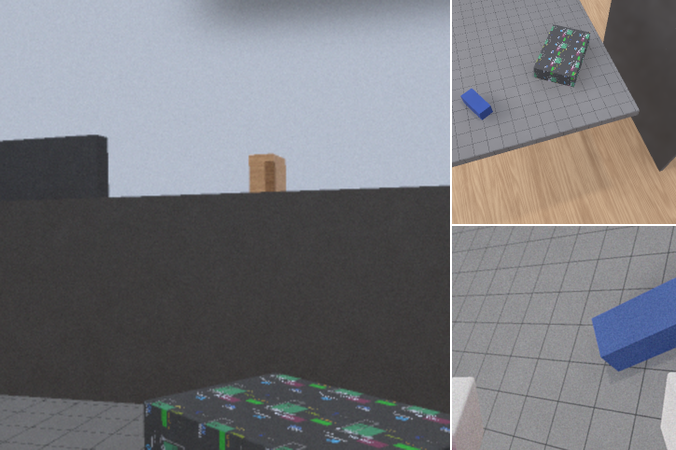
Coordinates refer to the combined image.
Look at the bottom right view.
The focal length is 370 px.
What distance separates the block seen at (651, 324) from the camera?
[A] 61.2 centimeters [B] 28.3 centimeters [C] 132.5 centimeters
B
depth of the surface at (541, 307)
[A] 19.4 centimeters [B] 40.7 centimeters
B
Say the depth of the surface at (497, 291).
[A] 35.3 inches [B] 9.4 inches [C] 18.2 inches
C
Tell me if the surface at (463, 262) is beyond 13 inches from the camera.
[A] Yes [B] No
A
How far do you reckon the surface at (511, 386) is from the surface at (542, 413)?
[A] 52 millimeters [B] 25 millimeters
A
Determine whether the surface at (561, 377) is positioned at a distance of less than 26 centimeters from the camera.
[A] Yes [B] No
B
